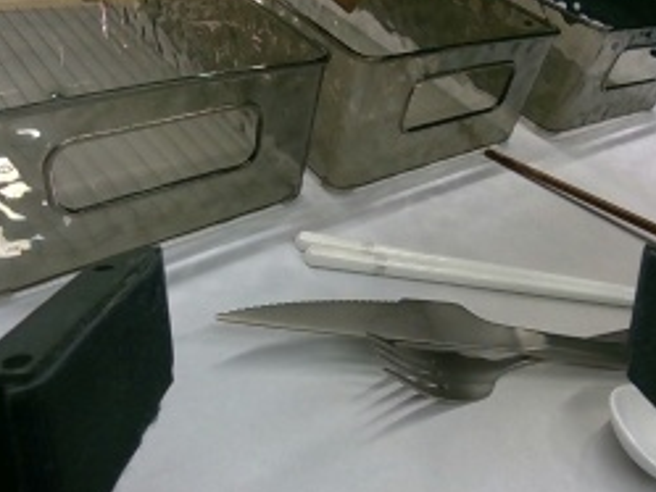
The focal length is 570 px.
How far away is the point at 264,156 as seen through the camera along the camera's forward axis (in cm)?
25.1

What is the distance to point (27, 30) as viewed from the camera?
1.194 feet

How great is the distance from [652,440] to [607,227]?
0.139m

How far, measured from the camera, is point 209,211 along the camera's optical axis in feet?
0.827

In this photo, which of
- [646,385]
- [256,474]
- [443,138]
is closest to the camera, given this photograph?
[646,385]

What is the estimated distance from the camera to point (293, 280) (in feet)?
0.810

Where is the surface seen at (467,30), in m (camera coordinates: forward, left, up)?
(0.384, -0.096, 0.148)

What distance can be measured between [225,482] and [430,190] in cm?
19.1

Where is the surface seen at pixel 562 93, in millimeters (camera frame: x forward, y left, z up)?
(368, -155, 101)

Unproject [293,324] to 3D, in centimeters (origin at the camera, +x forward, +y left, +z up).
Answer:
(20.4, 1.2, -2.8)

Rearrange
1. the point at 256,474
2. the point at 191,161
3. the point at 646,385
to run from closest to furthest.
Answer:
the point at 646,385 → the point at 256,474 → the point at 191,161

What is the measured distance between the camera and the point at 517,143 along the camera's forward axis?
0.371m

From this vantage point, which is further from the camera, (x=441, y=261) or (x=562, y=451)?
(x=441, y=261)

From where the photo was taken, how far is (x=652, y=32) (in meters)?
0.367

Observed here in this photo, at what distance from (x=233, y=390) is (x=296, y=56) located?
0.150m

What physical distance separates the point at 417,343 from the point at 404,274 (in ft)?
0.176

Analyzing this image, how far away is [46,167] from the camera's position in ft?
0.625

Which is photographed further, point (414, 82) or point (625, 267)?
point (625, 267)

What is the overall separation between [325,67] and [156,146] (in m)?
0.106

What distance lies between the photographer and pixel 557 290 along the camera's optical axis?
267 millimetres

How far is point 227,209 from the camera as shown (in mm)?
258

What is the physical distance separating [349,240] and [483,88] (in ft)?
0.429
